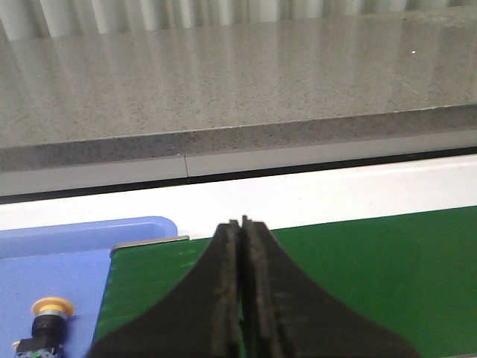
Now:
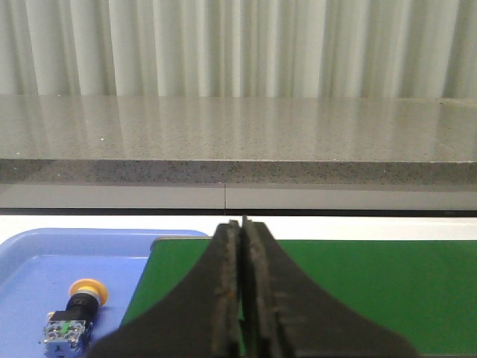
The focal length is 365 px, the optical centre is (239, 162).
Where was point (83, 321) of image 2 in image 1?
[50, 349]
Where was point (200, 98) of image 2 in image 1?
[147, 32]
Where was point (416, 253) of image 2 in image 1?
[379, 234]
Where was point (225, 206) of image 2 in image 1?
[187, 174]
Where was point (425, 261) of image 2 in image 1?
[387, 244]
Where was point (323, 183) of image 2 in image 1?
[286, 143]
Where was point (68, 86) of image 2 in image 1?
out of view
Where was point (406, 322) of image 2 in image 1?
hidden
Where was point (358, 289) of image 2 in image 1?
hidden
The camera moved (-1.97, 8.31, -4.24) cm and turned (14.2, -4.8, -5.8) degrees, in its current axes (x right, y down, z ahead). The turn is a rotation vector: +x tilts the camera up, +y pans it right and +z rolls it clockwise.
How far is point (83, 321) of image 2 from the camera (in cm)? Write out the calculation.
Match in image 1: (50, 349)
Lens distortion: small
With the camera's turn undone = (50, 349) rotated by (-14.2, 4.8, 5.8) degrees = (35, 447)
Disparity in y = 447 − 321 = 126 px
Pixels from centre = 447 − 162 = 285 px
Depth = (focal length × move down − pixels from centre × move ahead) ÷ disparity = (365 × 8.31 − 285 × (-4.24)) ÷ 126 = (3033.15 − (-1208.4)) ÷ 126 = 4241.55 ÷ 126 = 33.7 cm
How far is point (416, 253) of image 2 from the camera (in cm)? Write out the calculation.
Match in image 1: (379, 234)
Lens distortion: small
With the camera's turn undone = (379, 234) rotated by (-14.2, 4.8, 5.8) degrees = (416, 358)
Disparity in y = 358 − 253 = 105 px
Pixels from centre = 358 − 162 = 196 px
Depth = (focal length × move down − pixels from centre × move ahead) ÷ disparity = (365 × 8.31 − 196 × (-4.24)) ÷ 105 = (3033.15 − (-831.04)) ÷ 105 = 3864.19 ÷ 105 = 36.8 cm
